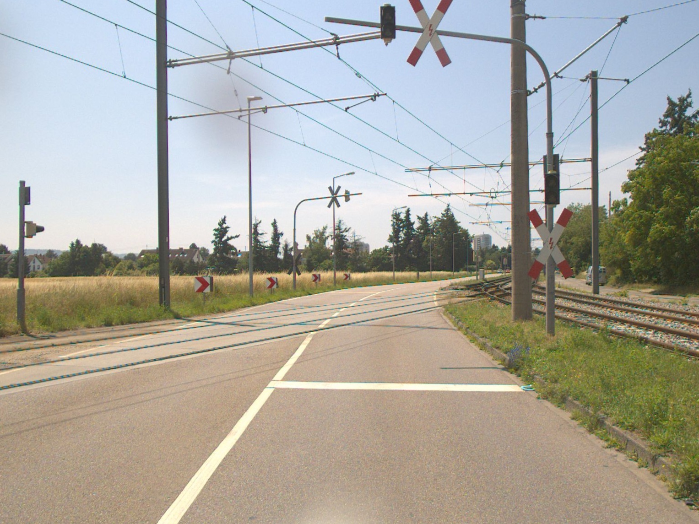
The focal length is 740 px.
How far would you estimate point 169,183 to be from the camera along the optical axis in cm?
2305

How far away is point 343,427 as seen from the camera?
7028 millimetres

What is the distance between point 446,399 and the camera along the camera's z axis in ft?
27.6

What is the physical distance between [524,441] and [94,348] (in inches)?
378

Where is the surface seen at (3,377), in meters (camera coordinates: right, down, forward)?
(-4.61, 1.47, 9.97)

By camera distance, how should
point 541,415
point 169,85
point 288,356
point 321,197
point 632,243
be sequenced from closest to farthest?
point 541,415 → point 288,356 → point 169,85 → point 321,197 → point 632,243

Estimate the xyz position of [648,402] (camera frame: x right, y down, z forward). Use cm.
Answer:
(255, 114, 626)

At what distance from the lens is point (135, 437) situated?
6.47 meters

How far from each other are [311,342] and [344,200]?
28833 mm

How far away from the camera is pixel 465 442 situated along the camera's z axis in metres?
6.54

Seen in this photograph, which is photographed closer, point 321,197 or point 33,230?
point 33,230

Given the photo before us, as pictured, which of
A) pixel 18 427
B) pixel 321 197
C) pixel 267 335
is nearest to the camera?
pixel 18 427

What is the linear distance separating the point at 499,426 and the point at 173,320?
52.7ft

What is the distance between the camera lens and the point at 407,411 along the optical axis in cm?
775

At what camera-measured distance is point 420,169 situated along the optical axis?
45672 mm

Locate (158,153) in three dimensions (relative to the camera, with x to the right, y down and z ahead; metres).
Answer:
(-5.88, -3.18, 22.90)

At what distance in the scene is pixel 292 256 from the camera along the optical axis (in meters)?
43.8

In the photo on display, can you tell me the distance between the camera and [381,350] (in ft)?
43.1

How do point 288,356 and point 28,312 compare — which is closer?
point 288,356

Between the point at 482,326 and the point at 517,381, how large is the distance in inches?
226

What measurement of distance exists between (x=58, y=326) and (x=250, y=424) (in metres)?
12.1

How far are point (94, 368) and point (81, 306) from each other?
10.2 metres
